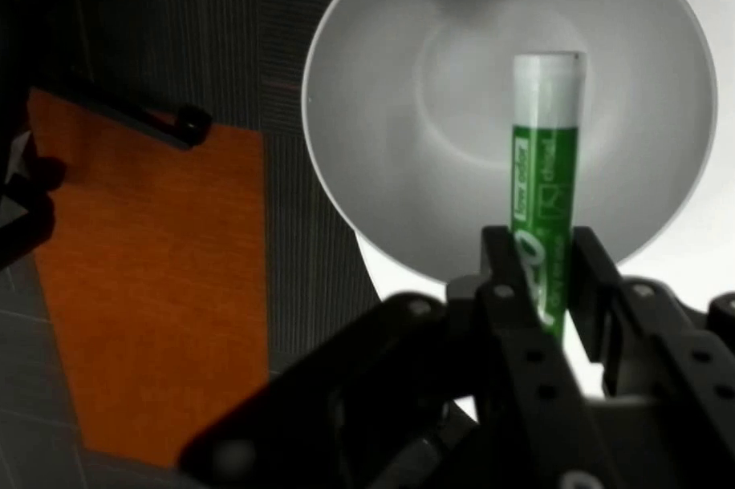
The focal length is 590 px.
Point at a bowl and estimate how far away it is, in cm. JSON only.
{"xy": [368, 128], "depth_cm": 31.5}
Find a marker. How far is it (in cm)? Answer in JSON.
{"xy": [544, 176], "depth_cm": 15.8}
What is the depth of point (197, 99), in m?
1.173
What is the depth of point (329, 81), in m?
0.286
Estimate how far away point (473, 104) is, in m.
0.324
